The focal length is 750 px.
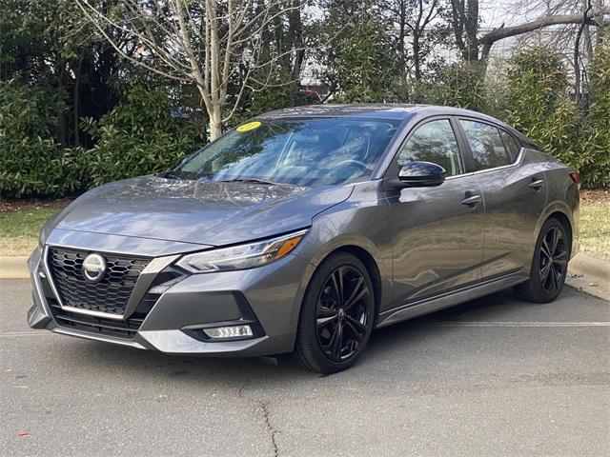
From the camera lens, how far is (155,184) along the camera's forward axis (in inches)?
201

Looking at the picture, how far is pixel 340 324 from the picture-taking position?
452cm

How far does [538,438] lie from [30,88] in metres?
10.5

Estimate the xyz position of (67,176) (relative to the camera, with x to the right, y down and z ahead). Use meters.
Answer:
(-3.84, -0.84, 12.07)

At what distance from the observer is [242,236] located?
4.04 metres

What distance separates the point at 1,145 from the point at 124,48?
2.44 meters

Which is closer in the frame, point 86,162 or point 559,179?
point 559,179

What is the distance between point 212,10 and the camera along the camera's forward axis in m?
8.91

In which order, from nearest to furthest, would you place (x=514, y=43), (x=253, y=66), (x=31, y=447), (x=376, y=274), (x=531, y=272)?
(x=31, y=447)
(x=376, y=274)
(x=531, y=272)
(x=253, y=66)
(x=514, y=43)

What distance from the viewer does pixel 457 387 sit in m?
4.40

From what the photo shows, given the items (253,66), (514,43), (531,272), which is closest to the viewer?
(531,272)

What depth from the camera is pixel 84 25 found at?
35.1 feet

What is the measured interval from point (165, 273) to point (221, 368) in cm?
94

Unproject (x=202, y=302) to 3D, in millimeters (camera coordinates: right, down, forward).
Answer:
(-540, 390, 3945)

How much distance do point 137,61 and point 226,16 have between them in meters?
2.67

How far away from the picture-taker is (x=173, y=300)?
3938mm

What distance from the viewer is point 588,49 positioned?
14031 mm

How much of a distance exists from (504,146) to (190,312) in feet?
11.3

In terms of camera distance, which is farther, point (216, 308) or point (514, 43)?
point (514, 43)

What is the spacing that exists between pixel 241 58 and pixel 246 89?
73cm

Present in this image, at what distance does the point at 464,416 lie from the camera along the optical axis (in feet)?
13.0

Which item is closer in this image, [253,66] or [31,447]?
[31,447]

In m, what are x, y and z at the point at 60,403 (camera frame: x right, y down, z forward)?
(-1.33, 0.95, 4.06)
